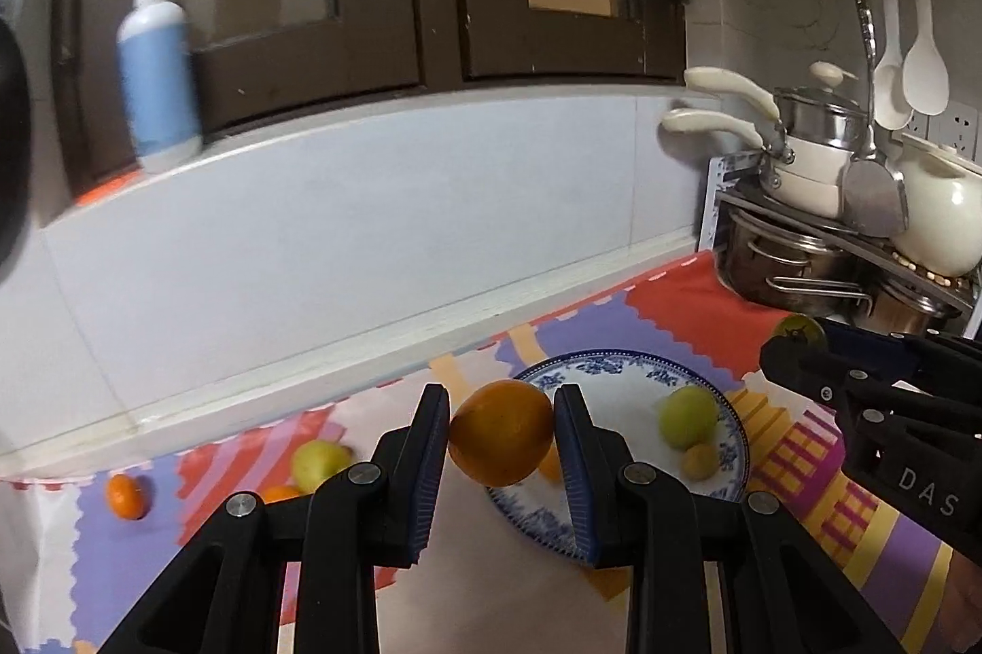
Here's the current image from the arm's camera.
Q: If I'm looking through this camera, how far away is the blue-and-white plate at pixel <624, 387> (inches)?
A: Approximately 14.2 in
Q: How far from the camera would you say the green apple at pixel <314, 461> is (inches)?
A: Approximately 10.1 in
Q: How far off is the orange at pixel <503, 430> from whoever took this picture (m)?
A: Approximately 0.119 m
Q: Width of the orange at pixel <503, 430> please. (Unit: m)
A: Approximately 0.035 m
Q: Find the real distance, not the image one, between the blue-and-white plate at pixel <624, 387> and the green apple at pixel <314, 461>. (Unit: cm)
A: Approximately 26.7 cm
